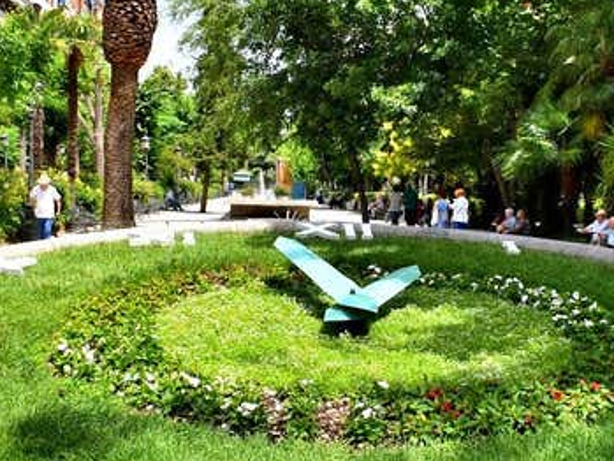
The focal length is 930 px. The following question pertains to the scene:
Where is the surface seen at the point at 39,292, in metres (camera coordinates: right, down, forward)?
(-2.40, 0.57, 8.56)

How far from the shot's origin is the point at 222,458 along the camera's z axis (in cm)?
521

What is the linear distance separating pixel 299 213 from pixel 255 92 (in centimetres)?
371

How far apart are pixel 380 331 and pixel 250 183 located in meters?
69.1

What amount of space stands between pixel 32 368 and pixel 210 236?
15.3ft

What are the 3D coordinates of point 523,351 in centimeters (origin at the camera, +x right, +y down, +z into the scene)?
(175, 97, 740)

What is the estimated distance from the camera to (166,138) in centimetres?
6963

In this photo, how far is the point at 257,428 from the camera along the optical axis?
5.77 m

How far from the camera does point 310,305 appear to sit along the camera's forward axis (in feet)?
29.2

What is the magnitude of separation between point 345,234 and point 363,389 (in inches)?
221

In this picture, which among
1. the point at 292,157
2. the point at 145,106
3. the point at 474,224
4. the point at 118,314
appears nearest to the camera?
the point at 118,314

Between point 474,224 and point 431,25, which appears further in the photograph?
point 474,224

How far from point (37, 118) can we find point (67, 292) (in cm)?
4150

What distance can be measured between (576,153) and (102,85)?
3428cm

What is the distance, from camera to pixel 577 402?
6029 millimetres

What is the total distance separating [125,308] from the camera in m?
8.32

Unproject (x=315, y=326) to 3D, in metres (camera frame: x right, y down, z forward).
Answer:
(0.08, 0.85, 8.24)

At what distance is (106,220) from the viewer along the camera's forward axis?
18.9 metres

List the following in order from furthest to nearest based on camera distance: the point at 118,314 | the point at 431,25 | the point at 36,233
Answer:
the point at 431,25, the point at 36,233, the point at 118,314

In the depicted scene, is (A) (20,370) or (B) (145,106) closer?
(A) (20,370)

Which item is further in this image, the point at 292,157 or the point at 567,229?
the point at 292,157

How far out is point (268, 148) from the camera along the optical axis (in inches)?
1164

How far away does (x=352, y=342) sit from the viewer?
25.3 ft
